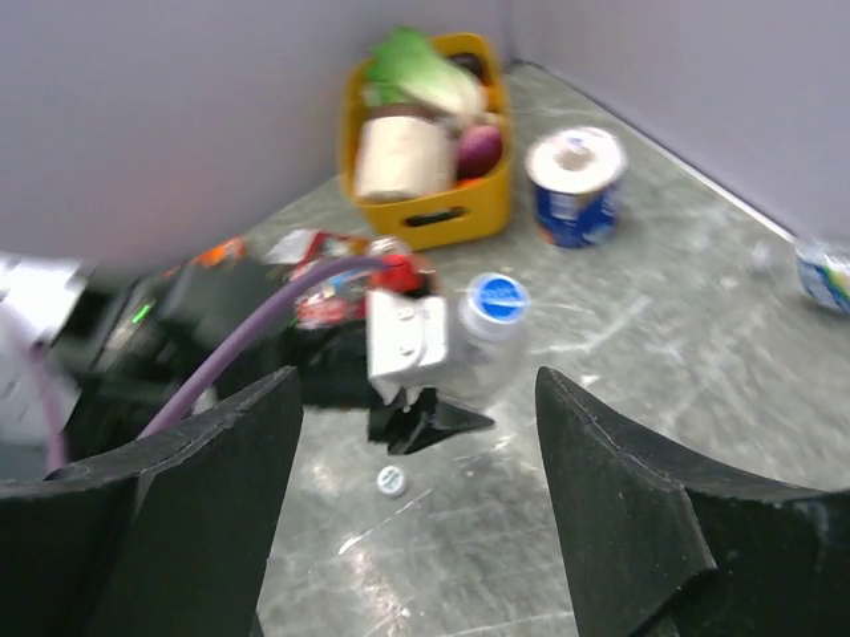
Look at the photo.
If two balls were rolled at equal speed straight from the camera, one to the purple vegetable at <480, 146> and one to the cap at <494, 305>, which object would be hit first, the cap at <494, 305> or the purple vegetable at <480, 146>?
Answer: the cap
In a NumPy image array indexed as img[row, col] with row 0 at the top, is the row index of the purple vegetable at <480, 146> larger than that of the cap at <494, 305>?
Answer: no
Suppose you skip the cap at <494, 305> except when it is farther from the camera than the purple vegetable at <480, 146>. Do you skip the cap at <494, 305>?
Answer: yes
